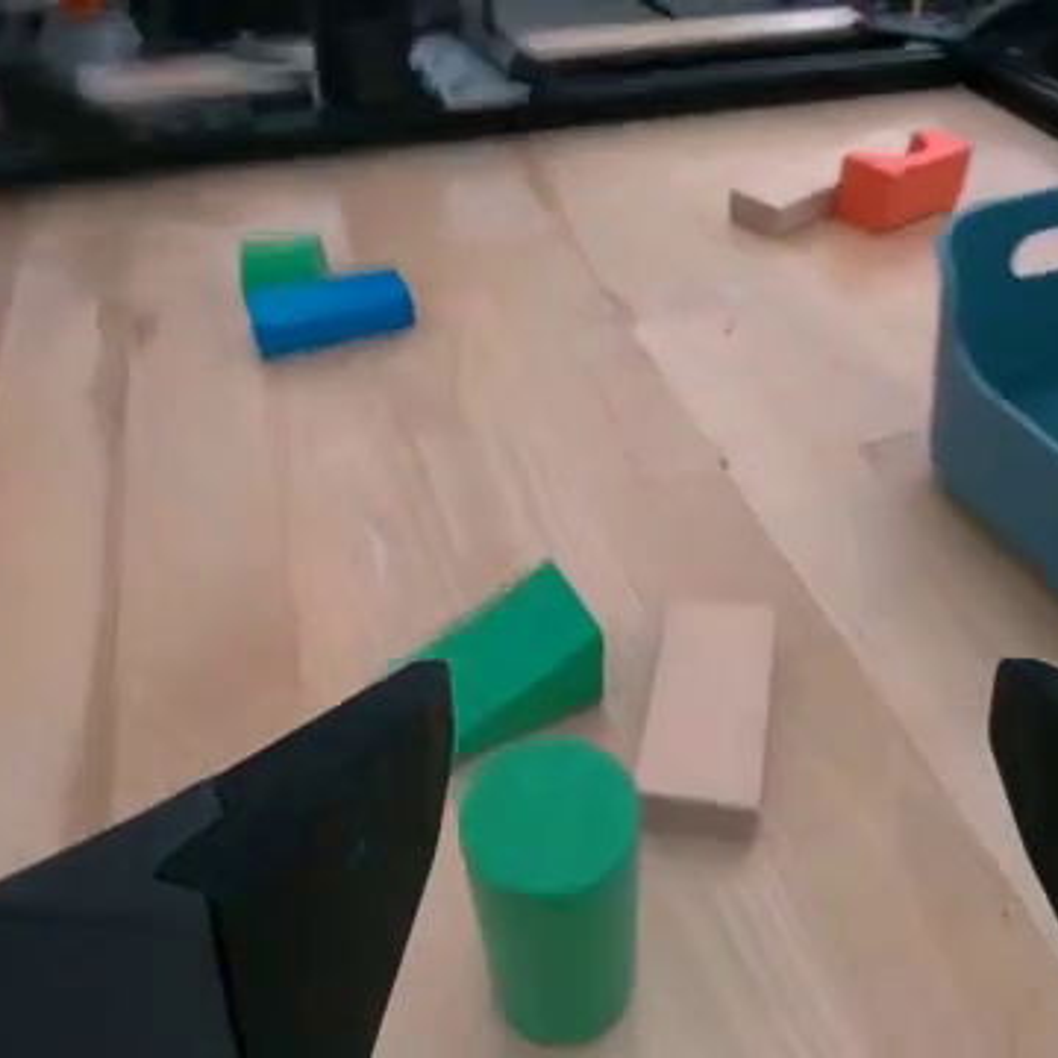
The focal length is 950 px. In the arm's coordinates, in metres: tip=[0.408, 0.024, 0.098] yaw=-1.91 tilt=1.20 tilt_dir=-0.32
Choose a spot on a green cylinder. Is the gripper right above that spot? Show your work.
Green cylinder: pixel (551, 847)
Where the gripper would land: (698, 1045)
Error right in the picture ≈ -0.024 m
Error up in the picture ≈ 0.007 m
Picture right, in the arm's axes = (cos(yaw), sin(yaw)) = (cos(-1.91), sin(-1.91)) = (-0.333, -0.943)
Picture up, in the arm's axes = (-sin(yaw), cos(yaw)) = (0.943, -0.333)
Move = error right × picture right + error up × picture up = -0.024 × (-0.333, -0.943) + 0.007 × (0.943, -0.333) = (0.015, 0.020) m
Goal = tip + move = (0.408, 0.024) + (0.015, 0.020) = (0.423, 0.044) m
Length of the move = √(0.015² + 0.020²) = 0.025 m
Lined up (within 0.02 m)? 0.025 ≥ 0.02, so no
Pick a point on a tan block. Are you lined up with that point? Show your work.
Tan block: pixel (706, 709)
Where the gripper would land: (698, 1045)
Error right in the picture ≈ 0.005 m
Error up in the picture ≈ 0.070 m
Picture right, in the arm's axes = (cos(yaw), sin(yaw)) = (cos(-1.91), sin(-1.91)) = (-0.333, -0.943)
Picture up, in the arm's axes = (-sin(yaw), cos(yaw)) = (0.943, -0.333)
Move = error right × picture right + error up × picture up = 0.005 × (-0.333, -0.943) + 0.070 × (0.943, -0.333) = (0.064, -0.028) m
Goal = tip + move = (0.408, 0.024) + (0.064, -0.028) = (0.472, -0.004) m
Length of the move = √(0.064² + (-0.028)²) = 0.070 m
Lined up (within 0.02 m)? 0.070 ≥ 0.02, so no
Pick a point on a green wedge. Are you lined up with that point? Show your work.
Green wedge: pixel (501, 659)
Where the gripper would land: (698, 1045)
Error right in the picture ≈ -0.043 m
Error up in the picture ≈ 0.081 m
Picture right, in the arm's axes = (cos(yaw), sin(yaw)) = (cos(-1.91), sin(-1.91)) = (-0.333, -0.943)
Picture up, in the arm's axes = (-sin(yaw), cos(yaw)) = (0.943, -0.333)
Move = error right × picture right + error up × picture up = -0.043 × (-0.333, -0.943) + 0.081 × (0.943, -0.333) = (0.091, 0.014) m
Goal = tip + move = (0.408, 0.024) + (0.091, 0.014) = (0.499, 0.038) m
Length of the move = √(0.091² + 0.014²) = 0.092 m
Lined up (within 0.02 m)? 0.092 ≥ 0.02, so no
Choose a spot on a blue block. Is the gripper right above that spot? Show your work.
Blue block: pixel (318, 301)
Where the gripper would land: (698, 1045)
Error right in the picture ≈ -0.129 m
Error up in the picture ≈ 0.251 m
Picture right, in the arm's axes = (cos(yaw), sin(yaw)) = (cos(-1.91), sin(-1.91)) = (-0.333, -0.943)
Picture up, in the arm's axes = (-sin(yaw), cos(yaw)) = (0.943, -0.333)
Move = error right × picture right + error up × picture up = -0.129 × (-0.333, -0.943) + 0.251 × (0.943, -0.333) = (0.280, 0.038) m
Goal = tip + move = (0.408, 0.024) + (0.280, 0.038) = (0.688, 0.062) m
Length of the move = √(0.280² + 0.038²) = 0.283 m
Lined up (within 0.02 m)? 0.283 ≥ 0.02, so no
